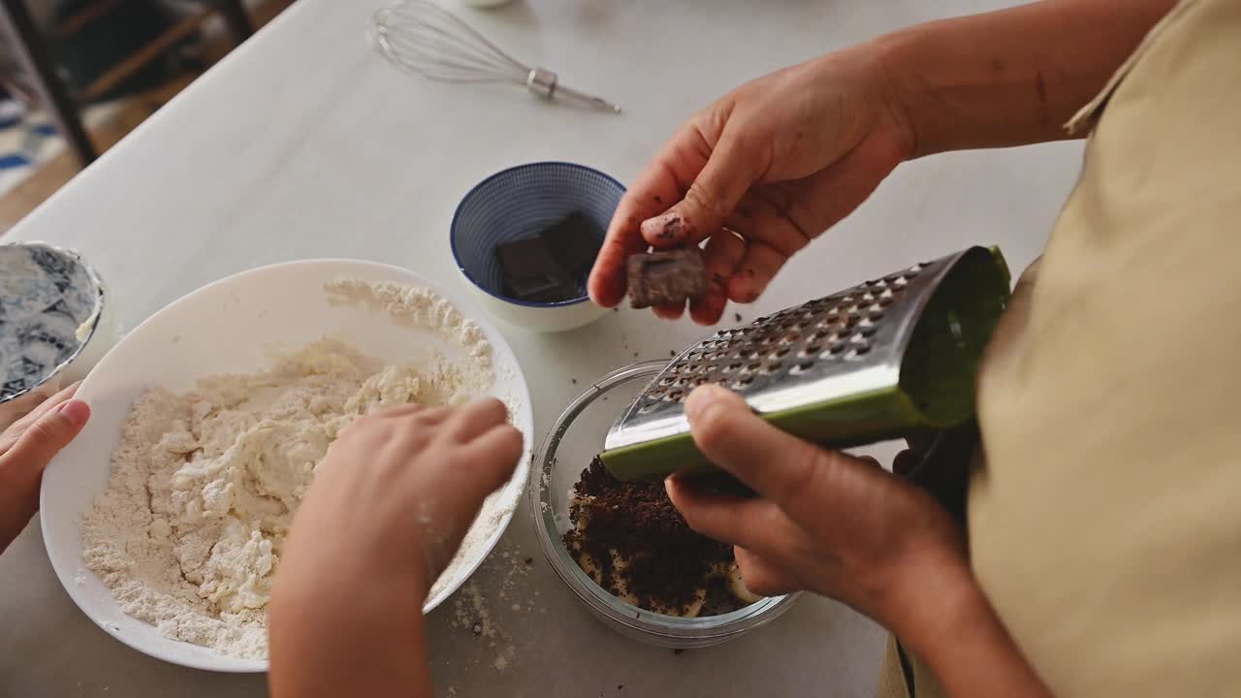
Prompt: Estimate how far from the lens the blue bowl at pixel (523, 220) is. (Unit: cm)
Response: 64.1 cm

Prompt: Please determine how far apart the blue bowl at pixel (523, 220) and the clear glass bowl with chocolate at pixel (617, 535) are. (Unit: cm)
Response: 24.2 cm

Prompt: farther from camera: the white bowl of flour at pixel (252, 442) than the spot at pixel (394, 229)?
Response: no

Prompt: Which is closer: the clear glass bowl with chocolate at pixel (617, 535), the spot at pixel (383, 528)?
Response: the spot at pixel (383, 528)

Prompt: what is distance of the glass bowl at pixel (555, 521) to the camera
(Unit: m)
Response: 0.520 m

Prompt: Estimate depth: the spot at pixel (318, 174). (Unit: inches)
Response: 27.2 in

